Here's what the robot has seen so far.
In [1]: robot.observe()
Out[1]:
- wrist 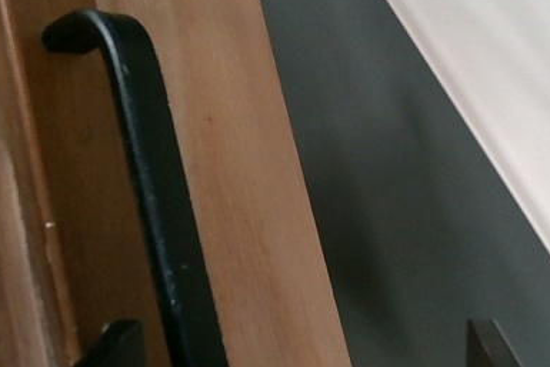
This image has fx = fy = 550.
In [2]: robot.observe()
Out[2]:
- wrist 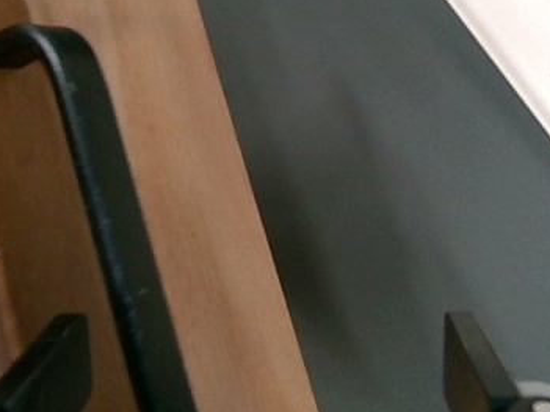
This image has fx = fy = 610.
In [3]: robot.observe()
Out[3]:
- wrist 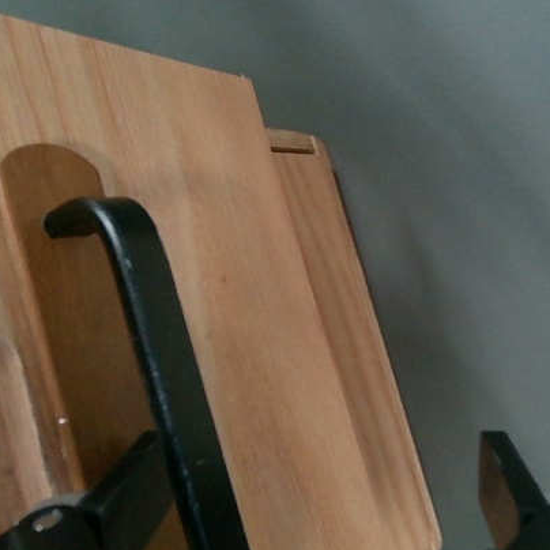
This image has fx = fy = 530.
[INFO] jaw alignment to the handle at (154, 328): 3.9 centimeters left / 3.9 centimeters up.
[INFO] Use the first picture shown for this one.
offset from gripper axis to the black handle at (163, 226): 2.9 centimeters left / 3.7 centimeters up.
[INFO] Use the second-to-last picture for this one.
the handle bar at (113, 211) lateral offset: 3.7 centimeters left.
